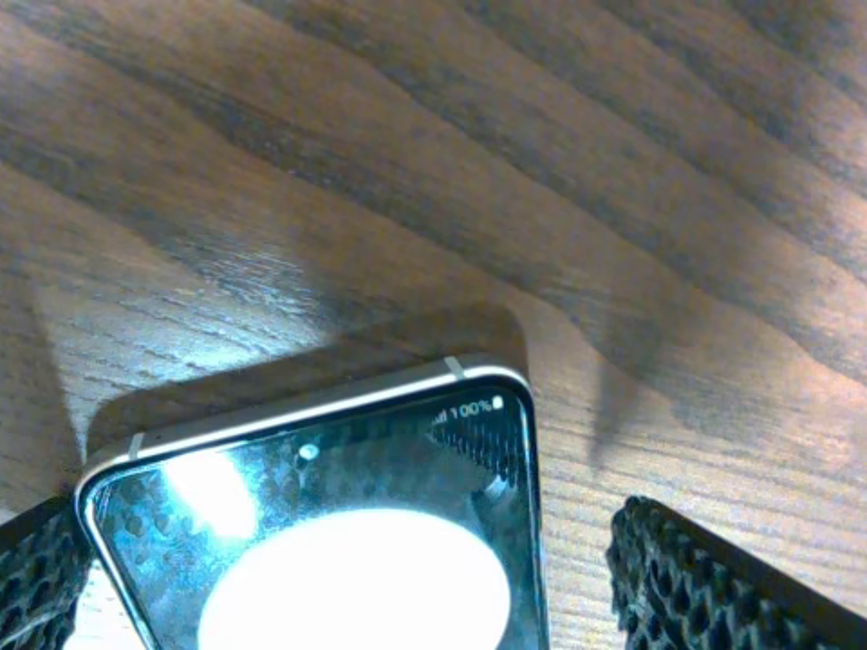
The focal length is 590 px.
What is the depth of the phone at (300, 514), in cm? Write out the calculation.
Real size ≈ 7.3 cm
Endpoints: (83, 527), (539, 500)
Apparent size = √((539 - 83)² + (527 - 500)²) = 457 px
Distance = focal length · real size / apparent size = 590 · 7.3 / 457 = 9.4 cm
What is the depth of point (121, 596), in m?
0.093
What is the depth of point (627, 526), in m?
0.105
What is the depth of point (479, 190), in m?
0.086
